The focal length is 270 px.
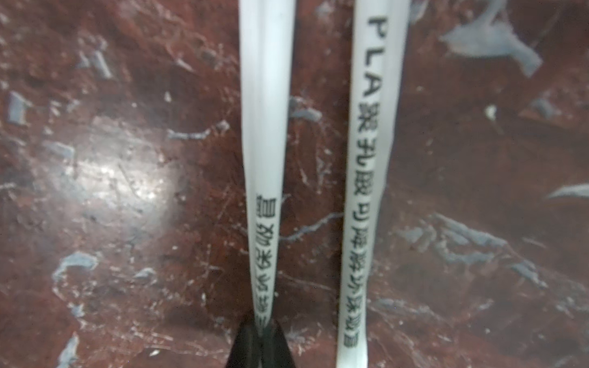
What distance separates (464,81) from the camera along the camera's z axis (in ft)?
0.242

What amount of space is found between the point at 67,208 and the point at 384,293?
0.333ft

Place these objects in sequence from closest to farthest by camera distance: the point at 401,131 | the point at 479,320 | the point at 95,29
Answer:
the point at 95,29 < the point at 401,131 < the point at 479,320

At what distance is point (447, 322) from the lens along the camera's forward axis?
10.9 cm

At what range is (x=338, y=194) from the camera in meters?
0.081

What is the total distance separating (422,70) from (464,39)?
0.035 feet

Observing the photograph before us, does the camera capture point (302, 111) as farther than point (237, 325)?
No

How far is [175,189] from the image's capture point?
0.071 meters

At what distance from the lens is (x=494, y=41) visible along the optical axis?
0.071m

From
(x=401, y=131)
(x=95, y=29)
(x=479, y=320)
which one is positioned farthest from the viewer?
(x=479, y=320)

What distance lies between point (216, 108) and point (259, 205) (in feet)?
0.088

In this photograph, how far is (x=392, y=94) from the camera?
71 mm

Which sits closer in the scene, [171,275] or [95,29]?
[95,29]

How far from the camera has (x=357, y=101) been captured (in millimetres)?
69

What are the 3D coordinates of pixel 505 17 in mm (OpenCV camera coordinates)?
(48, -36, 69)

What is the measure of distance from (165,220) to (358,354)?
0.085m

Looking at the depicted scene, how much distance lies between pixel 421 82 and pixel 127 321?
0.364ft

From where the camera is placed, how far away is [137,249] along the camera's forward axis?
0.077 meters

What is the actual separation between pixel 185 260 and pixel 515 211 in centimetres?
10.1

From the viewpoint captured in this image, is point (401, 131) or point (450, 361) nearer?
point (401, 131)

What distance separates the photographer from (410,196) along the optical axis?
85 mm

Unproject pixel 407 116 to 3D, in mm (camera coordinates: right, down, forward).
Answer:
(28, -16, 75)

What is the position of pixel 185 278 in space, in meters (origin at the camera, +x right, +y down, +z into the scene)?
(-0.035, 0.028, 0.083)
